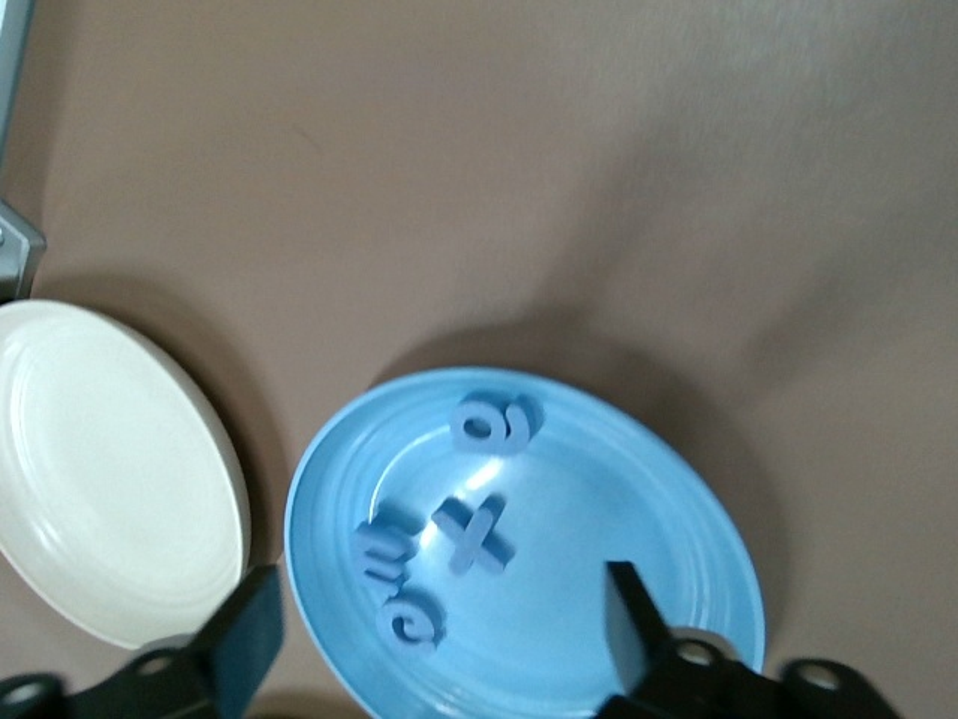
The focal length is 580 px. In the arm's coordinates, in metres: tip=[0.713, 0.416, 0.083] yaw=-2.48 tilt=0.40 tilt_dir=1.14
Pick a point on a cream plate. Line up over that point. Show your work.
Cream plate: at (107, 466)
Spot straight below the gripper: (516, 465)
Gap right in the picture: about -0.235 m
Gap up in the picture: about -0.039 m
Picture right, in the arm's axes = (cos(yaw), sin(yaw)) = (cos(-2.48), sin(-2.48)) = (-0.789, -0.614)
Picture up, in the arm's axes = (-sin(yaw), cos(yaw)) = (0.614, -0.789)
Move = gap right * picture right + gap up * picture up = -0.235 * (-0.789, -0.614) + (-0.039) * (0.614, -0.789) = (0.161, 0.175) m
New position = tip + move = (0.713, 0.416) + (0.161, 0.175) = (0.874, 0.591) m
Length of the move = sqrt(0.161^2 + 0.175^2) = 0.238 m
Lined up before the move (within 0.02 m)? 0.238 >= 0.02, so no
